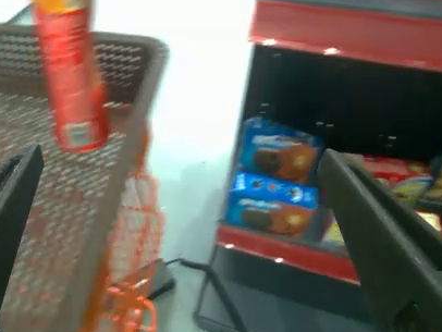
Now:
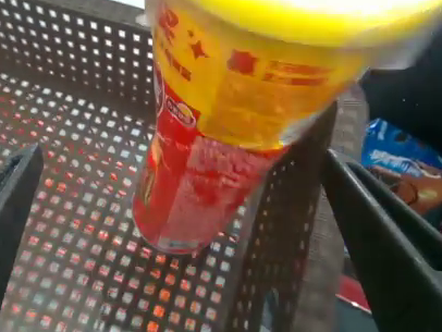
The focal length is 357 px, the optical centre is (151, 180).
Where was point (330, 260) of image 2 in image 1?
[142, 112]
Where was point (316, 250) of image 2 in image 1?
[135, 110]
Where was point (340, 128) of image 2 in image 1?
[152, 62]
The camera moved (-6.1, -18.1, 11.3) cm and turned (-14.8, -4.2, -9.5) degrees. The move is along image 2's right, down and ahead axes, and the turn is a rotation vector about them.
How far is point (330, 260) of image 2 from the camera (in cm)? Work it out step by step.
Match in image 1: (142, 112)
Lens distortion: small
With the camera's turn undone = (142, 112) rotated by (14.8, 4.2, 9.5) degrees = (189, 11)
Parallax in y = 11 − 260 = -249 px
Pixels from centre = 11 − 180 = -169 px
Depth = (focal length × move down − pixels from centre × move ahead) / parallax = (357 × (-18.1) − (-169) × 11.3) / (-249) = (-6461.7 − (-1909.7)) / (-249) = -4552 / (-249) = 18.3 cm
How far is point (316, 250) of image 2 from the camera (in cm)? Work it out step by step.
Match in image 1: (135, 110)
Lens distortion: small
With the camera's turn undone = (135, 110) rotated by (14.8, 4.2, 9.5) degrees = (182, 7)
Parallax in y = 7 − 250 = -243 px
Pixels from centre = 7 − 180 = -173 px
Depth = (focal length × move down − pixels from centre × move ahead) / parallax = (357 × (-18.1) − (-173) × 11.3) / (-243) = (-6461.7 − (-1954.9)) / (-243) = -4506.8 / (-243) = 18.5 cm
